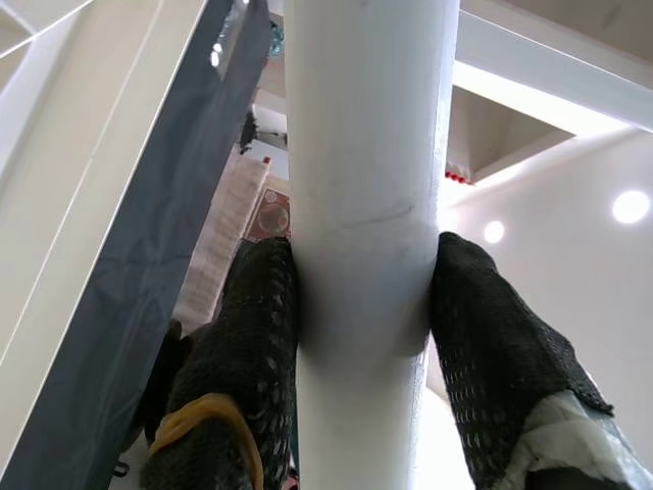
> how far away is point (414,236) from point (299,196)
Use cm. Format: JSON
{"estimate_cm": 2.3}
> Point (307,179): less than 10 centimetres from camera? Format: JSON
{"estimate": true}
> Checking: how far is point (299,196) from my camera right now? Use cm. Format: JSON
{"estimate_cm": 7.9}
